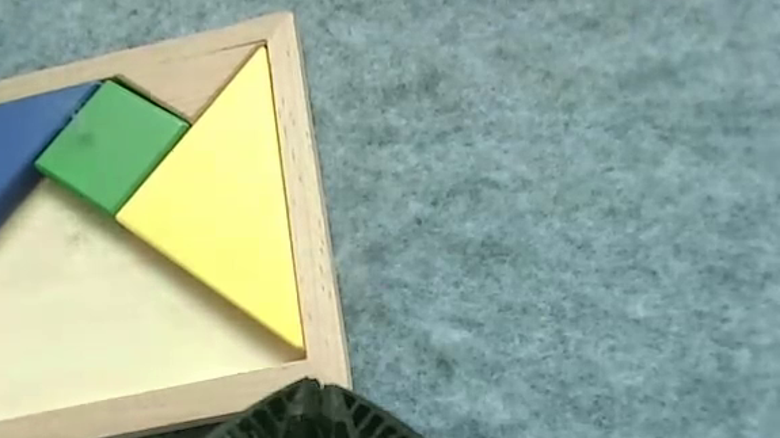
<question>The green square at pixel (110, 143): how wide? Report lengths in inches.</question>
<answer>1.3 inches.</answer>
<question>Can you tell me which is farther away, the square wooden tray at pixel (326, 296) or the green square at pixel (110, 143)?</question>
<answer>The green square.</answer>
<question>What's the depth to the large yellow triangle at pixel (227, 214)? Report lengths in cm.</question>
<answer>16.7 centimeters.</answer>
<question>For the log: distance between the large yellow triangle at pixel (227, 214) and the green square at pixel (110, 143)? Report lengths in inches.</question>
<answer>1.8 inches.</answer>
